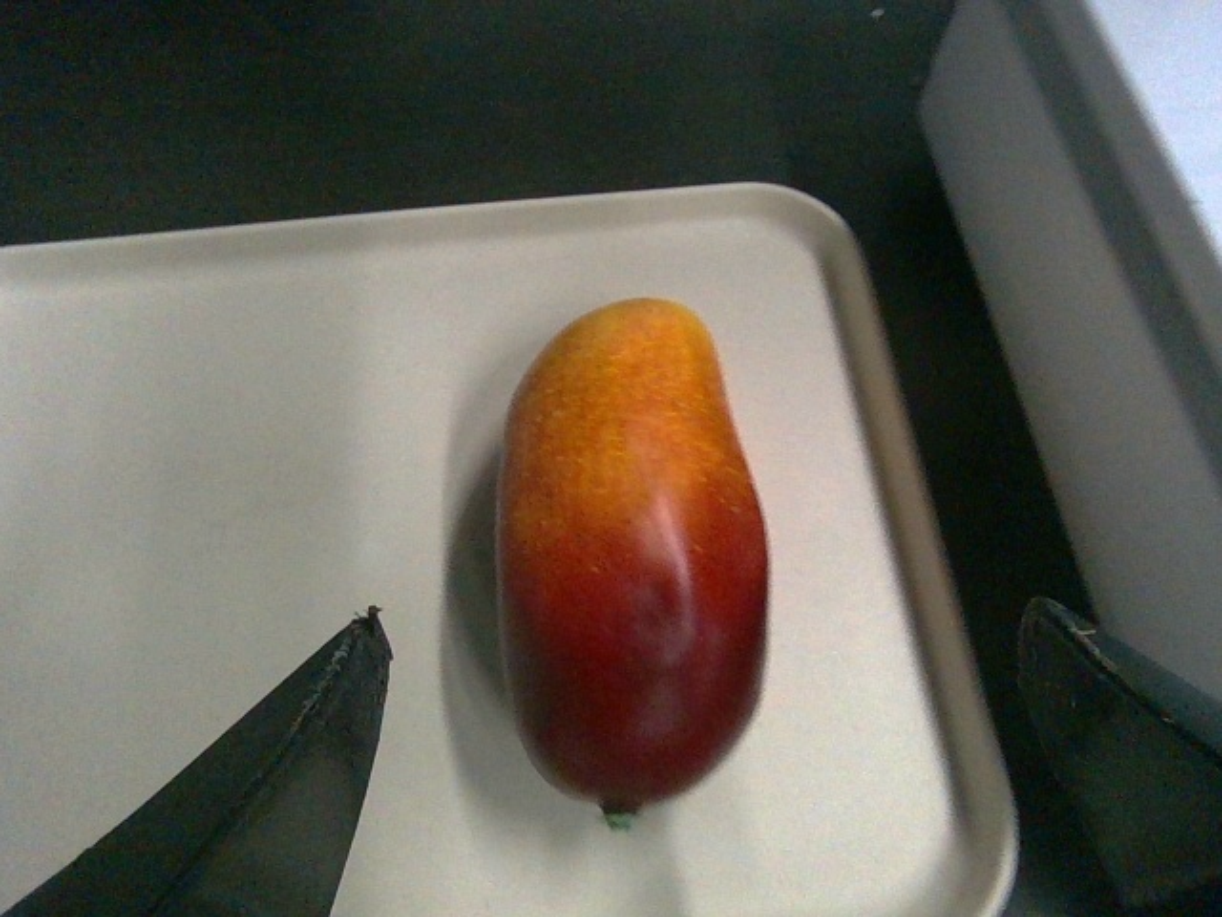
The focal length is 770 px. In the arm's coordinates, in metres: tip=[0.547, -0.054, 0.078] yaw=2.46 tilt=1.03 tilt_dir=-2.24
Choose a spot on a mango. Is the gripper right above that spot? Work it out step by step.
Mango: pixel (631, 554)
Going straight down, the gripper lands at: (683, 711)
Offset right in the image ≈ -0.009 m
Offset up in the image ≈ 0.026 m
Image right, in the arm's axes = (cos(yaw), sin(yaw)) = (cos(2.46), sin(2.46)) = (-0.777, 0.630)
Image up, in the arm's axes = (-sin(yaw), cos(yaw)) = (-0.630, -0.777)
Move = offset right × image right + offset up × image up = -0.009 × (-0.777, 0.630) + 0.026 × (-0.630, -0.777) = (-0.009, -0.026) m
Target = tip + move = (0.547, -0.054) + (-0.009, -0.026) = (0.538, -0.080) m
Length of the move = √((-0.009)² + (-0.026)²) = 0.028 m
Lined up (within 0.02 m)? 0.028 ≥ 0.02, so no
